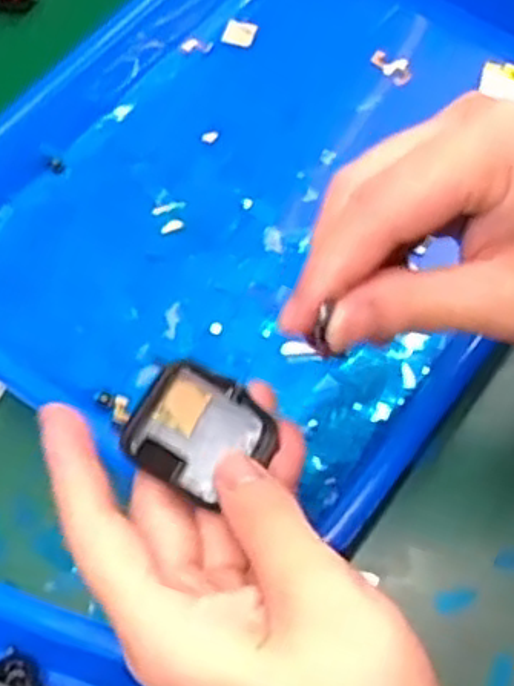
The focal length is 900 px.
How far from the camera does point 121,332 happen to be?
410mm

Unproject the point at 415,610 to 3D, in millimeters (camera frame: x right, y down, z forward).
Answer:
(63, 107, 347)

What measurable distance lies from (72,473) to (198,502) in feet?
0.133

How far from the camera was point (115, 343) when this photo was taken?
1.337 ft

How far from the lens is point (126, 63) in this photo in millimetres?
482

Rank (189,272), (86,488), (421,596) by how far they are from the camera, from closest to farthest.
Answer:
(86,488), (421,596), (189,272)

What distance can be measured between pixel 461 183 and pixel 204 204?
0.681ft

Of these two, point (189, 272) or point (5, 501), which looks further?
point (189, 272)

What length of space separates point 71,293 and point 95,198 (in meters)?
0.054

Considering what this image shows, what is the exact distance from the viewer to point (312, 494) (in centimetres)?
36.5

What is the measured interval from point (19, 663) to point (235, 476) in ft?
0.418

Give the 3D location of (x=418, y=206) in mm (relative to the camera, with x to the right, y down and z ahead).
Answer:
(45, -38, 252)

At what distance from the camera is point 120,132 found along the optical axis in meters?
0.466

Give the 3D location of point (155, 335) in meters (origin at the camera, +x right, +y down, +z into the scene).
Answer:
(-0.044, -0.002, 0.408)

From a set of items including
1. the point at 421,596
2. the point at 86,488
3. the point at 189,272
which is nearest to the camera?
the point at 86,488

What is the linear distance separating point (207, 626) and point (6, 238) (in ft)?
0.829

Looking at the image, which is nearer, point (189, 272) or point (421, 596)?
point (421, 596)

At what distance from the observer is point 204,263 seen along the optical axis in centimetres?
42.5

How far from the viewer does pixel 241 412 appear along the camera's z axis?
0.960 feet

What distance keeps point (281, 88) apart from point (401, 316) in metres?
0.249

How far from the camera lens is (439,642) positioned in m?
0.338

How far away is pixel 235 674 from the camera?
0.765 ft
